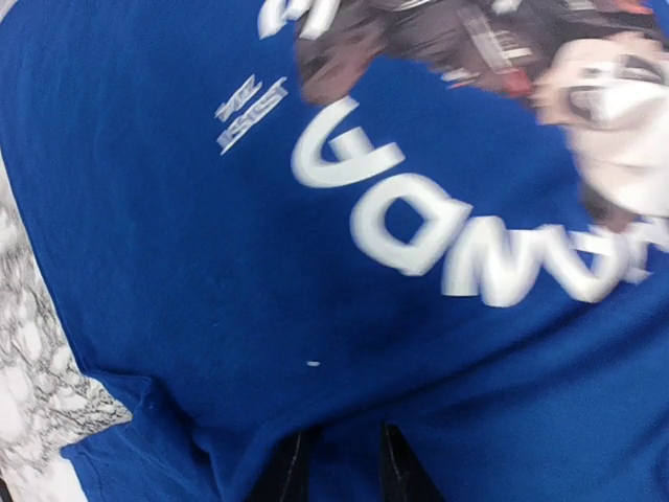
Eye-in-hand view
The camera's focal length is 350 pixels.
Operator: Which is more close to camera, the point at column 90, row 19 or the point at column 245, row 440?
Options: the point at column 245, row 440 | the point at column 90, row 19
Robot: the point at column 245, row 440
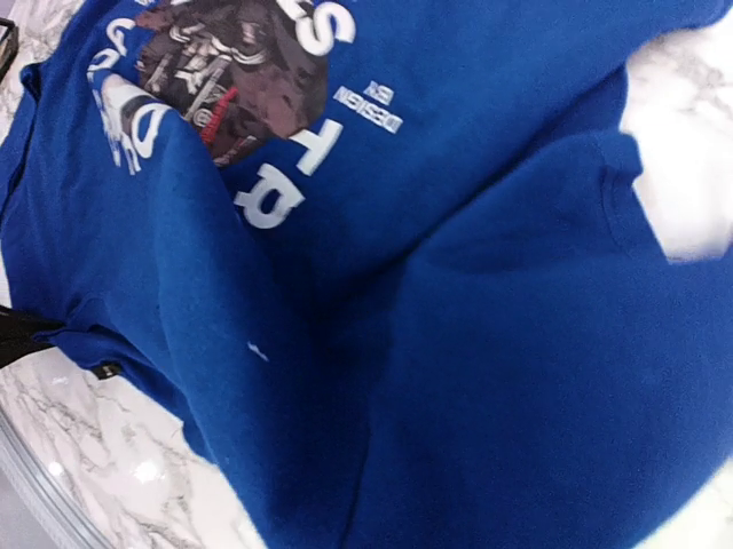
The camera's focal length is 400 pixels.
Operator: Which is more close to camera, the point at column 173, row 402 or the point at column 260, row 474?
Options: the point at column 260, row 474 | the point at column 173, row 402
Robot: the point at column 260, row 474
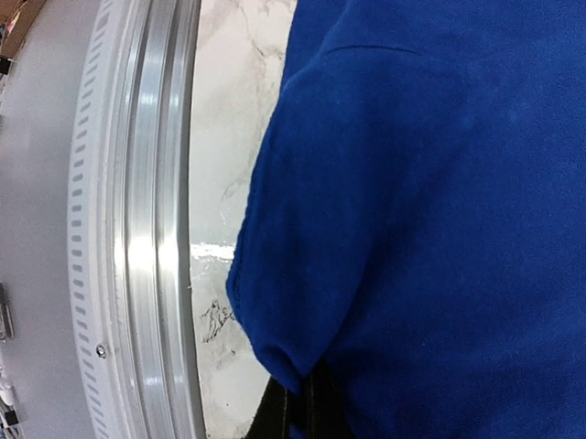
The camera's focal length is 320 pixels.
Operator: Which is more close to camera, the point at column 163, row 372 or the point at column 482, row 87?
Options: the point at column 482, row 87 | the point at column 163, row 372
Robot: the point at column 482, row 87
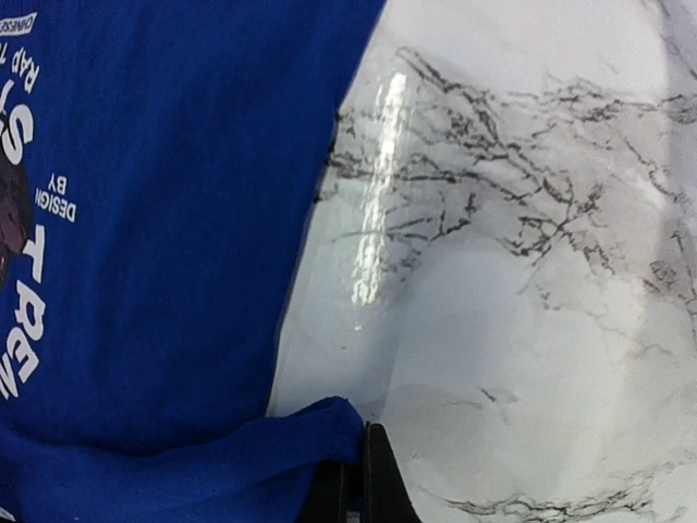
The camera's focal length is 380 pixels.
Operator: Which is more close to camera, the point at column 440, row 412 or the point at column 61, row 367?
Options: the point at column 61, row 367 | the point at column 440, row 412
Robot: the point at column 440, row 412
